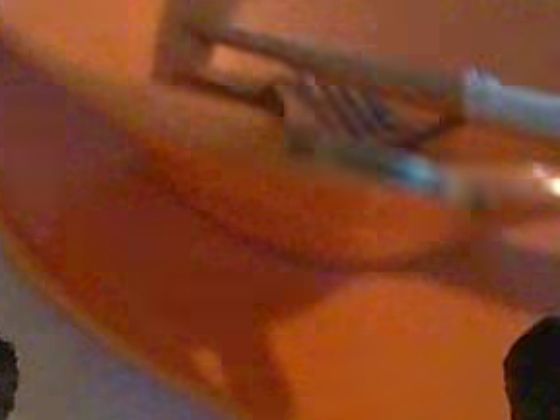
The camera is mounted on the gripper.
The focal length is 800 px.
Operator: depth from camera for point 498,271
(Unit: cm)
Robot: Approx. 20.2 centimetres.
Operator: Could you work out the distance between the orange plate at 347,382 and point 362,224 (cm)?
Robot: Approx. 3.4 centimetres.
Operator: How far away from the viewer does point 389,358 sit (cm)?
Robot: Approx. 16.9 centimetres.
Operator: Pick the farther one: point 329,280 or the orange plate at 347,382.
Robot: Point 329,280.
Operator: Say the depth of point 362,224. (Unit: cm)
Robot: Approx. 17.3 centimetres.
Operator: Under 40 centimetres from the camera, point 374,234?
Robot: Yes.
